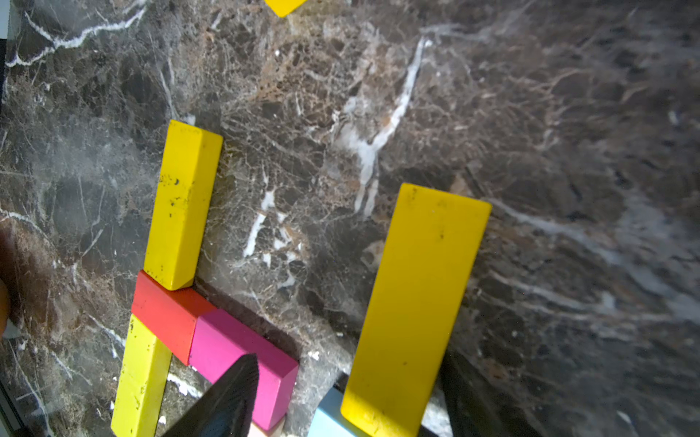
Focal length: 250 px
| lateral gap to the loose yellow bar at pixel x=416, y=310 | Right 1.0 in |
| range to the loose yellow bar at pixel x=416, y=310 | 3.4 in |
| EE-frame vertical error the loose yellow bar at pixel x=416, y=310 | Up 0.9 in |
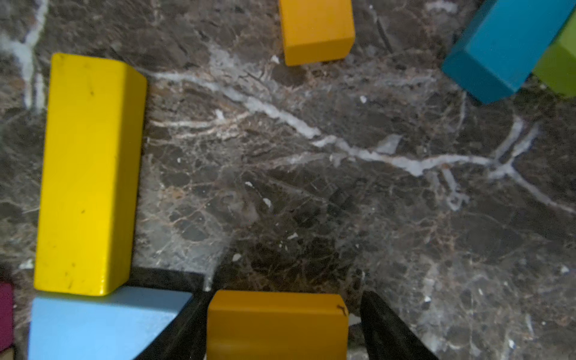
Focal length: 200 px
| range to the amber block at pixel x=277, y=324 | 3.2 in |
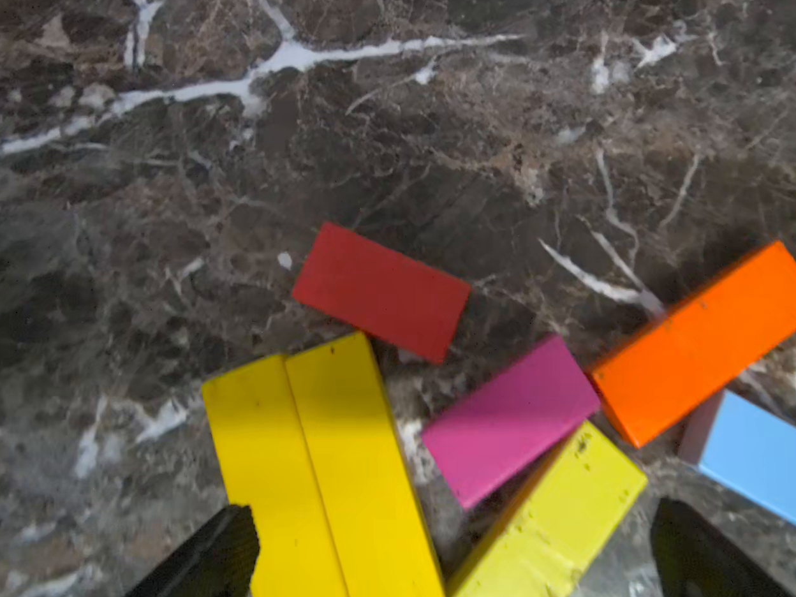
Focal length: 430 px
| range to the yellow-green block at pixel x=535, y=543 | 5.8 in |
